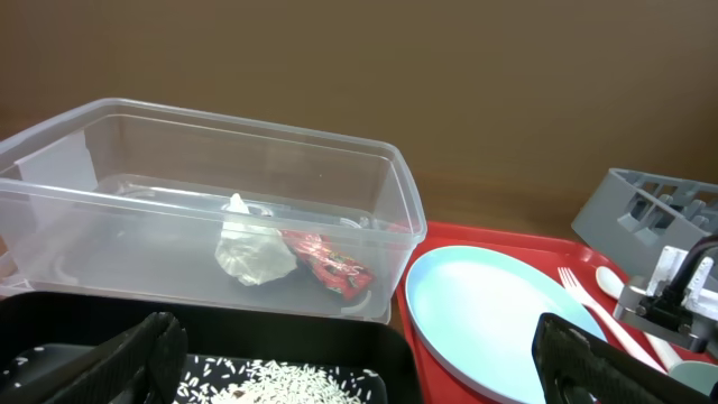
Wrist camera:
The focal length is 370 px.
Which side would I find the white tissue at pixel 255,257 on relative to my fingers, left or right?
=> left
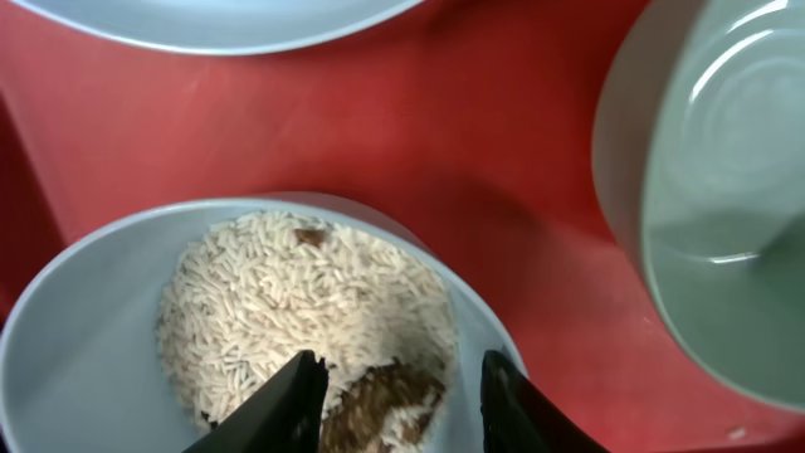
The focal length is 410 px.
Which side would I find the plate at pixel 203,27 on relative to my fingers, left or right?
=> left
